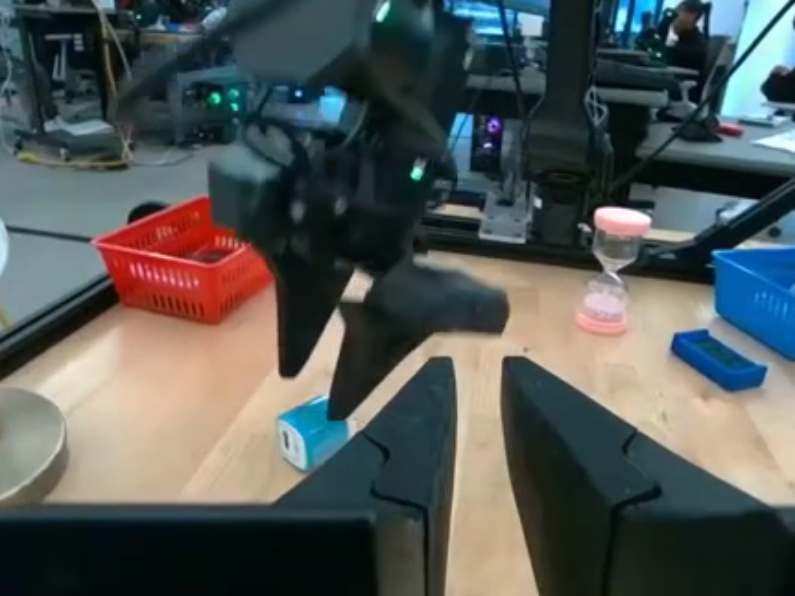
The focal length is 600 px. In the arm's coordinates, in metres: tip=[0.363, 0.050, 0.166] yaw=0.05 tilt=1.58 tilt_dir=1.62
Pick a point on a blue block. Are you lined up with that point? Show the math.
Blue block: pixel (307, 430)
Going straight down, the gripper lands: below the picture
Offset right in the picture ≈ -0.062 m
Offset up in the picture ≈ 0.171 m
Picture right, in the arm's axes = (cos(yaw), sin(yaw)) = (cos(0.05), sin(0.05)) = (0.999, 0.050)
Picture up, in the arm's axes = (-sin(yaw), cos(yaw)) = (-0.050, 0.999)
Move = offset right × picture right + offset up × picture up = -0.062 × (0.999, 0.050) + 0.171 × (-0.050, 0.999) = (-0.070, 0.168) m
New position = tip + move = (0.363, 0.050) + (-0.070, 0.168) = (0.293, 0.218) m
Length of the move = √((-0.070)² + 0.168²) = 0.182 m
Lined up (within 0.02 m)? 0.182 ≥ 0.02, so no
